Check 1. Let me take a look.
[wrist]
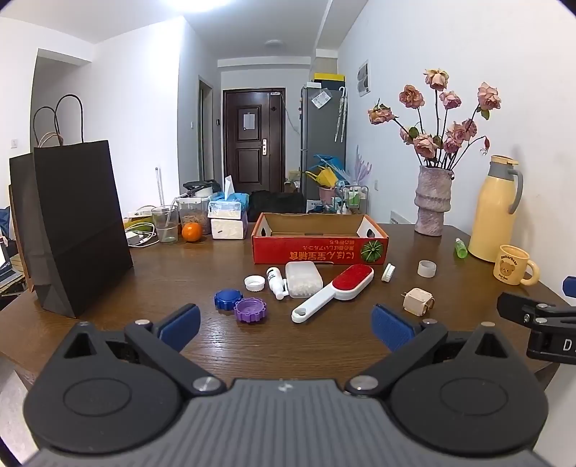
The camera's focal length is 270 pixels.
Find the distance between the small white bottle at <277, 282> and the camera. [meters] 0.518
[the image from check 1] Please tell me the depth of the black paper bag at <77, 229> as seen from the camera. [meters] 0.414
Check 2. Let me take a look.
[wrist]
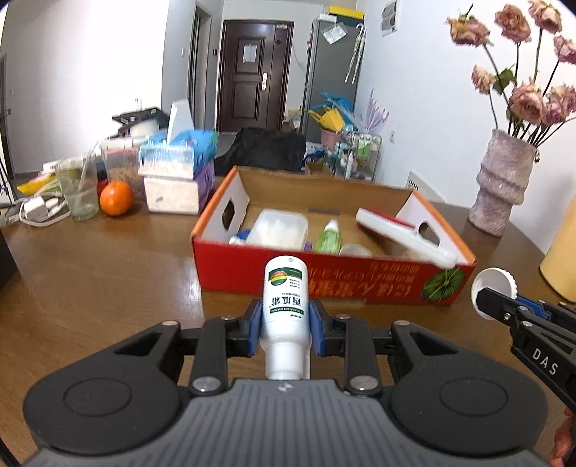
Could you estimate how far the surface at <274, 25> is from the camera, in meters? 3.404
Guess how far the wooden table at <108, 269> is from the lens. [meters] 0.297
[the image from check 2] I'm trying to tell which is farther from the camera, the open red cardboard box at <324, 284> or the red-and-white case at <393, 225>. red-and-white case
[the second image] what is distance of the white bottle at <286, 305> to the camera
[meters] 0.133
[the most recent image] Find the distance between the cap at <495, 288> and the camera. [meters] 0.168
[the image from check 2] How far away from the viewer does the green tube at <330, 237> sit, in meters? 0.357
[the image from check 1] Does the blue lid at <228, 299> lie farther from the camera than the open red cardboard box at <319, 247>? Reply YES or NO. NO
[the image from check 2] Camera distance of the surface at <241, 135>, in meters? 1.680
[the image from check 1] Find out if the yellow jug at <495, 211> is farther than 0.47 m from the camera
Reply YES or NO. YES
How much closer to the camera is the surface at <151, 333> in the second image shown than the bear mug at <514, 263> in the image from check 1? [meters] 0.405
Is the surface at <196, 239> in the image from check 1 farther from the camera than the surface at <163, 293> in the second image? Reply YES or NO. YES
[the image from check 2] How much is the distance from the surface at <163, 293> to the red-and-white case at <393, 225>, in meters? 0.300
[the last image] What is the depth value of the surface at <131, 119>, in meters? 0.411
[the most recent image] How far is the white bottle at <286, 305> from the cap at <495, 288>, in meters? 0.173
